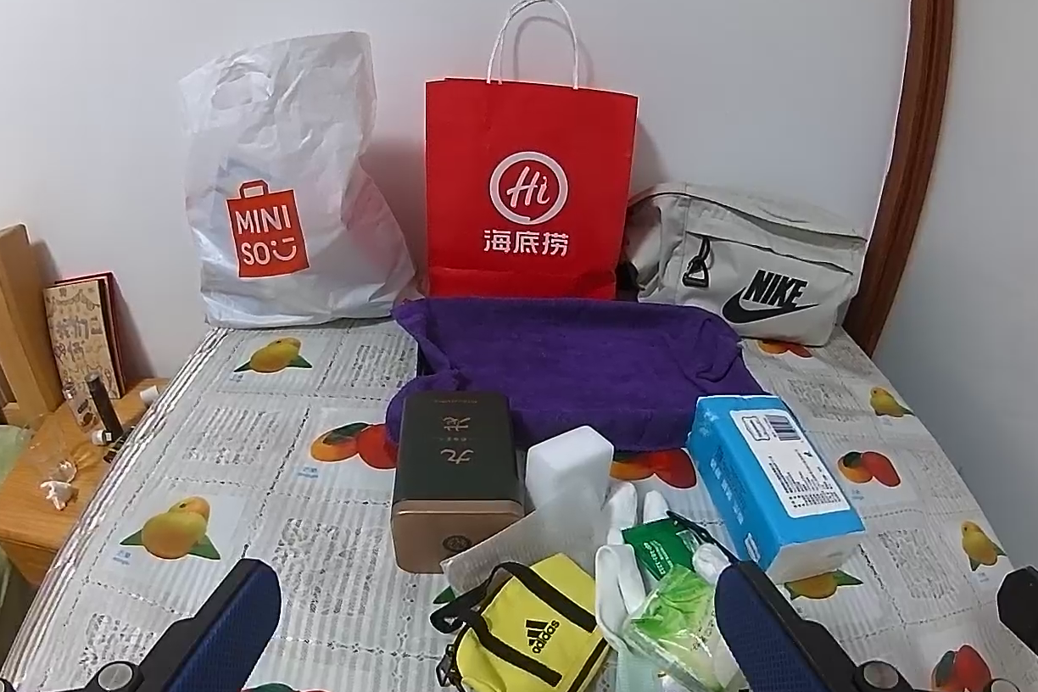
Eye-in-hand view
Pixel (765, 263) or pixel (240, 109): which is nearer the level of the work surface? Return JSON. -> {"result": "pixel (765, 263)"}
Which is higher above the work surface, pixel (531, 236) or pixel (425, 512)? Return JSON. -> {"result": "pixel (531, 236)"}
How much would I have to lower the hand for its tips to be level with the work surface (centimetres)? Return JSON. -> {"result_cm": 18.6}
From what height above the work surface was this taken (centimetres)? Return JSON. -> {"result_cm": 29.4}
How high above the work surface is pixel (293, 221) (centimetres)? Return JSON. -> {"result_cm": 14.1}
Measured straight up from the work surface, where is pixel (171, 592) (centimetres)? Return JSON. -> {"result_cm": 0.0}
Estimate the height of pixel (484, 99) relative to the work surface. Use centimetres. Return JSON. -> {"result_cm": 25.2}
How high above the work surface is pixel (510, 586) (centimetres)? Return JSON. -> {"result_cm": 2.8}
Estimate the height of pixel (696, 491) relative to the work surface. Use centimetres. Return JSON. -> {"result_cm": 0.0}
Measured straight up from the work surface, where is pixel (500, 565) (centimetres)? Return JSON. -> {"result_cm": 3.2}
